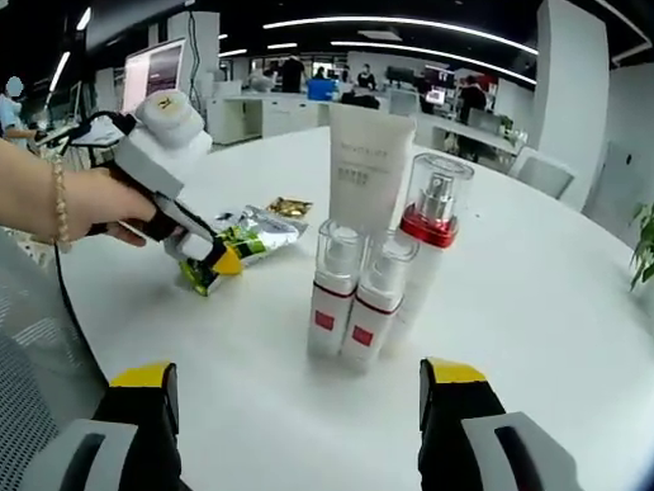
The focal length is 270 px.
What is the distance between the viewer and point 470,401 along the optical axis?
0.072 meters

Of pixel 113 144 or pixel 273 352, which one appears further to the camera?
pixel 113 144

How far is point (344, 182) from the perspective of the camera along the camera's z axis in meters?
0.188

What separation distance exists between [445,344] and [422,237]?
0.140m

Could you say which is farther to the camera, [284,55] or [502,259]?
[284,55]

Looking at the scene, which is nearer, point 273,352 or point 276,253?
point 273,352

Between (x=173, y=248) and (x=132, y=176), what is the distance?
8.0 cm

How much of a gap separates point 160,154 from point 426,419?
22.7 cm

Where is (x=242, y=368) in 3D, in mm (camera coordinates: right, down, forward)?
(-68, 103, 199)

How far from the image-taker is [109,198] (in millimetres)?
148

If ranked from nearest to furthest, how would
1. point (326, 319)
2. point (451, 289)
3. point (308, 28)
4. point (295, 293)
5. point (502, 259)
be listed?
1. point (326, 319)
2. point (295, 293)
3. point (451, 289)
4. point (502, 259)
5. point (308, 28)

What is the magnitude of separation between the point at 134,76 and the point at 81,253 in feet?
2.316

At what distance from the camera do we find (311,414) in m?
0.174

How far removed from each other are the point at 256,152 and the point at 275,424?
2.314 ft

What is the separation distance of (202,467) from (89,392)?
128 millimetres

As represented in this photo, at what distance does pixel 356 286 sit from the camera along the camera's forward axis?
0.566ft

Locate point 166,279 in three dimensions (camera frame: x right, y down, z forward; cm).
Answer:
(-18.7, 4.1, 27.4)

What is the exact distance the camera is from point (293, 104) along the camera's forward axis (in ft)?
8.465

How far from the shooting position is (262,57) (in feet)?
14.278

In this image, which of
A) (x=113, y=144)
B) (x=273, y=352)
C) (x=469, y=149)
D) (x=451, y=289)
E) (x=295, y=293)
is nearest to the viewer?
(x=273, y=352)

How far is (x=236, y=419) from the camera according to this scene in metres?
0.161

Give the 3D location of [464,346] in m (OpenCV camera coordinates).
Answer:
(0.143, 0.102, 0.235)

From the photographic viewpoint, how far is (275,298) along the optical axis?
0.272 metres
